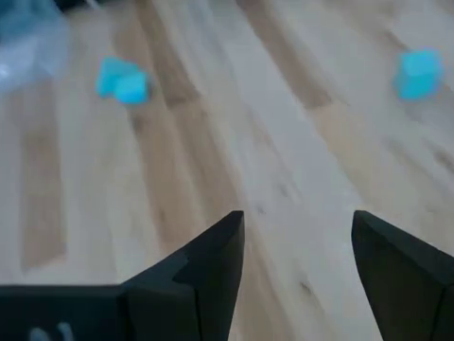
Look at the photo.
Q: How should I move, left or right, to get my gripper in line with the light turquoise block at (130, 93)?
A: Left, no doubt.
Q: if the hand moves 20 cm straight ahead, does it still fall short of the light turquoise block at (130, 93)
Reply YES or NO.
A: YES
